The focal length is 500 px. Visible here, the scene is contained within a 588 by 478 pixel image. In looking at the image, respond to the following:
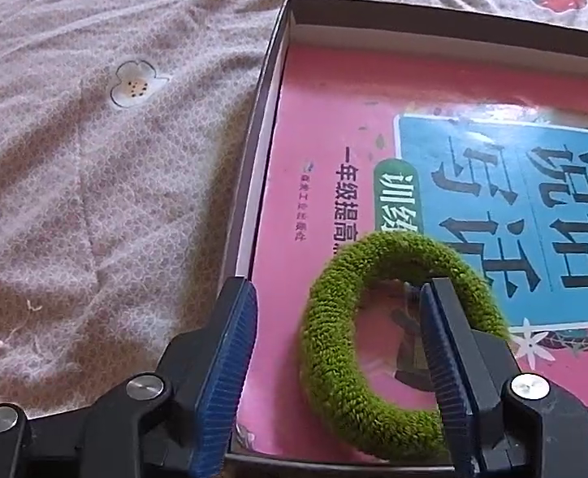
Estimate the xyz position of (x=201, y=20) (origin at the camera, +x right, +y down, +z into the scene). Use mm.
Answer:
(-56, -123, 266)

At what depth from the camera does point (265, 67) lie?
0.21 meters

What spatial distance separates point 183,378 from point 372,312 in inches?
3.86

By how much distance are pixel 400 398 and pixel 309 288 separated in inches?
2.04

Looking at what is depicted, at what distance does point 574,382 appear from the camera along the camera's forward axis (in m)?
0.16

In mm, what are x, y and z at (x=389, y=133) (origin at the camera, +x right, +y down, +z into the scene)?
(45, -49, 229)

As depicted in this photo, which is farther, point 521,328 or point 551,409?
point 521,328

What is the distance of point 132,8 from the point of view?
0.904 ft

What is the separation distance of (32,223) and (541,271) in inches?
8.29

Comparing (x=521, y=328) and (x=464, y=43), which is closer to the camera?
(x=521, y=328)

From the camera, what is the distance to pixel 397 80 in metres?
0.25

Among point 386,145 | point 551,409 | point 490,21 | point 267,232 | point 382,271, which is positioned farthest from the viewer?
point 490,21

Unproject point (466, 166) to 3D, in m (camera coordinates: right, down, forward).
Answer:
(0.079, -0.032, 0.218)

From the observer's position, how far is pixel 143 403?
79mm

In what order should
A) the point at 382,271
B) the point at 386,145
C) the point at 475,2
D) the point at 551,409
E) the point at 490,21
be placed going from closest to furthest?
the point at 551,409 → the point at 382,271 → the point at 386,145 → the point at 490,21 → the point at 475,2

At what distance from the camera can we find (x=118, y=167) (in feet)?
0.69

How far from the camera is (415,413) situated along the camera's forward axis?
13.5cm

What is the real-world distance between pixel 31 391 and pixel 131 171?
10.3 centimetres

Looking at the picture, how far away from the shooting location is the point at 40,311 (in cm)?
17.5

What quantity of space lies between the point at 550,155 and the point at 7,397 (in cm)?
26.0

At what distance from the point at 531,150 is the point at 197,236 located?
161mm

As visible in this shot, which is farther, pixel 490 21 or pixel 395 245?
pixel 490 21

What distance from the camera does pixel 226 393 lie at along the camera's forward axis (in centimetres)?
9.3
